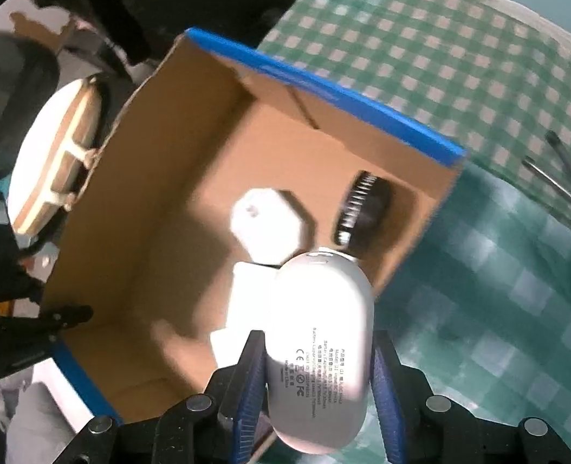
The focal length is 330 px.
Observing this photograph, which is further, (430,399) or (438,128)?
(438,128)

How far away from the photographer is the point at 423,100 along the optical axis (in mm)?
601

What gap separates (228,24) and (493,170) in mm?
780

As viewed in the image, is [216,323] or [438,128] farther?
[438,128]

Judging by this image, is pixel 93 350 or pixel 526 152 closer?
pixel 93 350

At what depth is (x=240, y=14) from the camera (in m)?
0.82

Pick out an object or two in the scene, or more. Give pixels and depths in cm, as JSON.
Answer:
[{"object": "white rounded power bank", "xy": [324, 340], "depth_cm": 9.8}, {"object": "green checked cloth", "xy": [549, 286], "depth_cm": 21.4}]

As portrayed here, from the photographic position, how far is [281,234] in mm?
273

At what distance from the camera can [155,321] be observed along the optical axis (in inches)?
13.01

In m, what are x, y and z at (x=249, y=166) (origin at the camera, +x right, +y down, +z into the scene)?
(-0.035, -0.063, 0.315)

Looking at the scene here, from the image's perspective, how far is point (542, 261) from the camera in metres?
0.22

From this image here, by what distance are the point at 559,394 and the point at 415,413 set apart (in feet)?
0.86

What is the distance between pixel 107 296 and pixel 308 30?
2.356 feet

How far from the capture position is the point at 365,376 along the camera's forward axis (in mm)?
98

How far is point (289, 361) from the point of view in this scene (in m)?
0.10

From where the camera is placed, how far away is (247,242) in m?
0.28

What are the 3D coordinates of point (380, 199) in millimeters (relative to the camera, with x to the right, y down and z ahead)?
(64, -23, 222)

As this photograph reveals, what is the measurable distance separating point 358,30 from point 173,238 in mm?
656
